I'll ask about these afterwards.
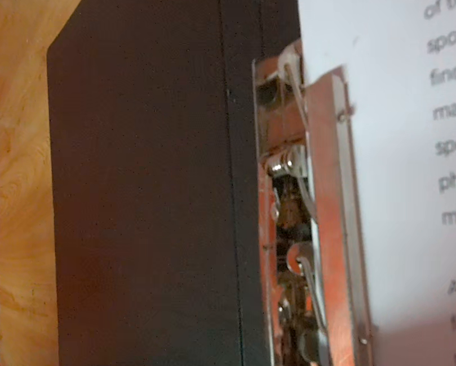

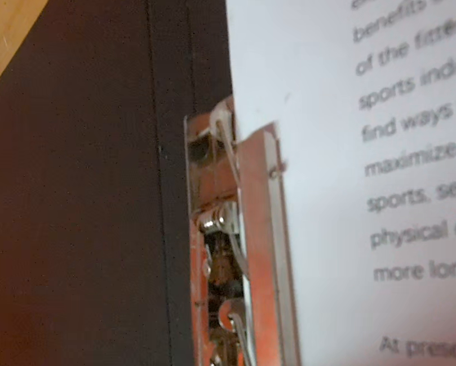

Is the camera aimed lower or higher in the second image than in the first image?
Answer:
higher
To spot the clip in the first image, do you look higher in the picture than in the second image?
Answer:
yes
